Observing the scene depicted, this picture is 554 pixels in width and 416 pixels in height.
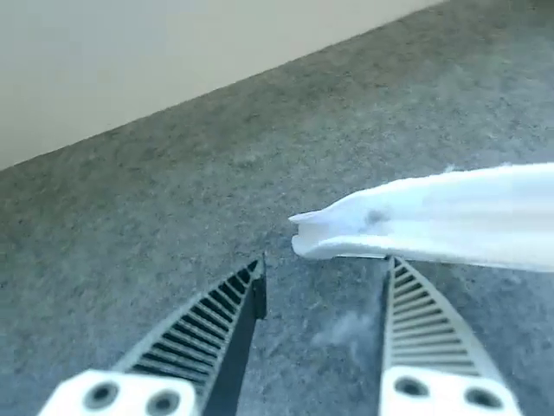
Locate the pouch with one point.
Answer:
[450,217]

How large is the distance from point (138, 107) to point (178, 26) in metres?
0.097

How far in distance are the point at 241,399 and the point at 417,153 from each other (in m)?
0.259

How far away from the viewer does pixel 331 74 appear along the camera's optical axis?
0.465 m

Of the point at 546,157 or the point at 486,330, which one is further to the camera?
the point at 546,157

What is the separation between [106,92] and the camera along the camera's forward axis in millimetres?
402

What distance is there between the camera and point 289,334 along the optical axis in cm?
28.1

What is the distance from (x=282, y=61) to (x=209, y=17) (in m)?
0.106

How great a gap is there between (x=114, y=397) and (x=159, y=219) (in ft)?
1.007

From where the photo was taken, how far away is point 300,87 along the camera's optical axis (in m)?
0.459

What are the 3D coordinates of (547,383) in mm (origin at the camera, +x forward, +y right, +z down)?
(236, 165, 106)

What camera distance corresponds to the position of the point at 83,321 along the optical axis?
318 mm

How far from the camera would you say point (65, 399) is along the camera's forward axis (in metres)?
0.074

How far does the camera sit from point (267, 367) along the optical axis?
269mm

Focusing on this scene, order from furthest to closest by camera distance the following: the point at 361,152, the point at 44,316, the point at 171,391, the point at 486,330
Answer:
the point at 361,152
the point at 44,316
the point at 486,330
the point at 171,391

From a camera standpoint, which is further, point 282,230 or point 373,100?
point 373,100

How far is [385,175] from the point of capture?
358mm

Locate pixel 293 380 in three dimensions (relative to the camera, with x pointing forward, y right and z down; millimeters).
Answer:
(261, 12, 115)
